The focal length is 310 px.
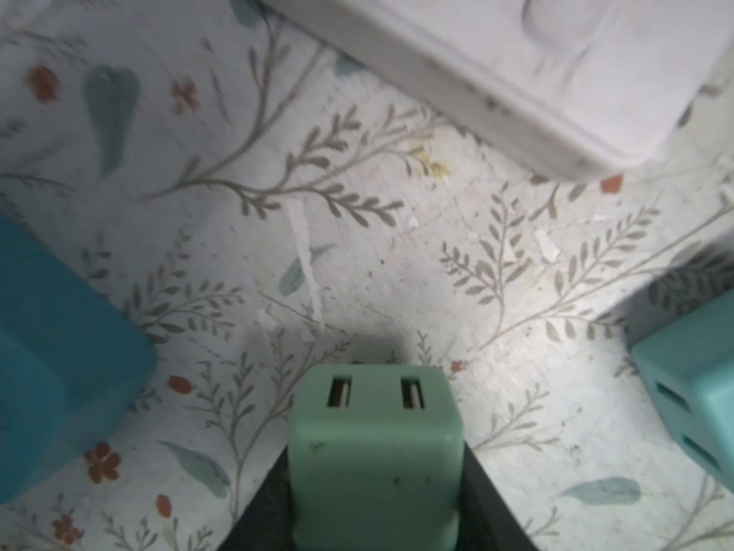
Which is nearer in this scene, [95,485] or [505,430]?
[505,430]

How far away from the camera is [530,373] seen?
10.1 cm

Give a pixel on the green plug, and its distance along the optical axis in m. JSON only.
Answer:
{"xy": [374, 430], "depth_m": 0.069}

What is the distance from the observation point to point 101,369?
0.311ft

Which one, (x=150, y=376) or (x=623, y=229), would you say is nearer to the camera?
(x=623, y=229)

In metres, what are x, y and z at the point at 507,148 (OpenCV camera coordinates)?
(0.039, -0.033, 0.086)

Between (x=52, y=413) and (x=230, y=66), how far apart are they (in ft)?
0.348

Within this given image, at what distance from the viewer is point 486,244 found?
9.7 centimetres

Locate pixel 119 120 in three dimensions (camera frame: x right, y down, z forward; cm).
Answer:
(-8.2, -4.8, 10.4)

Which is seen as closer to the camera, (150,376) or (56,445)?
(56,445)

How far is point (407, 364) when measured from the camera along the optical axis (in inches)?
4.13

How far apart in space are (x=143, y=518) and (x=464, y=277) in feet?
0.502

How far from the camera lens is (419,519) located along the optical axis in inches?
2.79

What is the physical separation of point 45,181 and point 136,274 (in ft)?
0.141

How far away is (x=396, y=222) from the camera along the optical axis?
99 mm

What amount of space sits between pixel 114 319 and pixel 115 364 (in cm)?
1.8

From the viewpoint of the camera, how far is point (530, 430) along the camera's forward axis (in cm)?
10.3

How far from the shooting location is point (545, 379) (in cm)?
10.0
